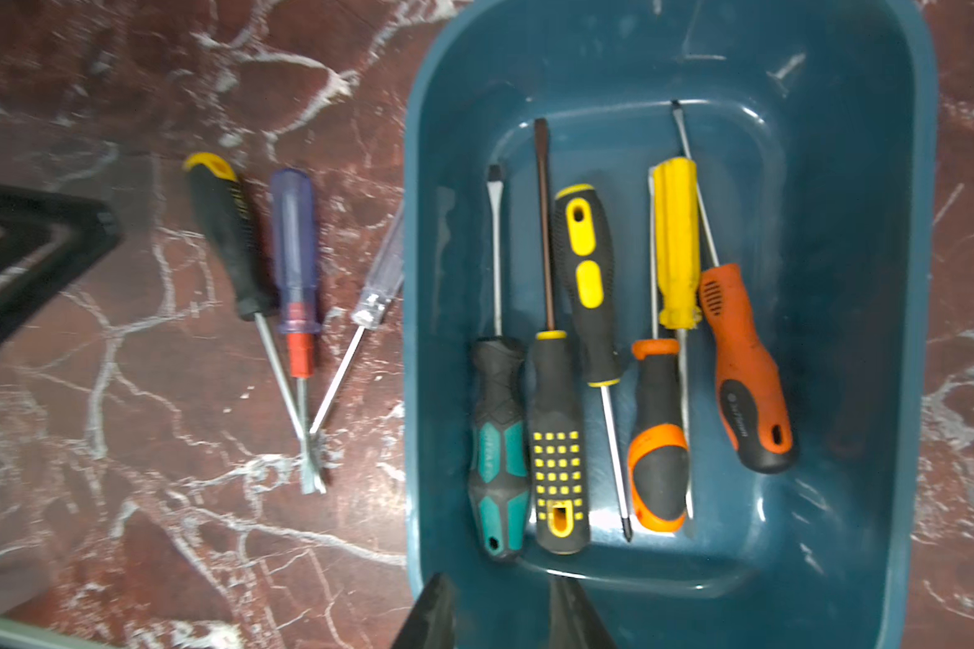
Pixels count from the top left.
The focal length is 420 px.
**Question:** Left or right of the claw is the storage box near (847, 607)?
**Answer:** I'm going with right.

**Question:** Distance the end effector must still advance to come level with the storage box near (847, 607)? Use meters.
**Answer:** Something like 0.032 meters.

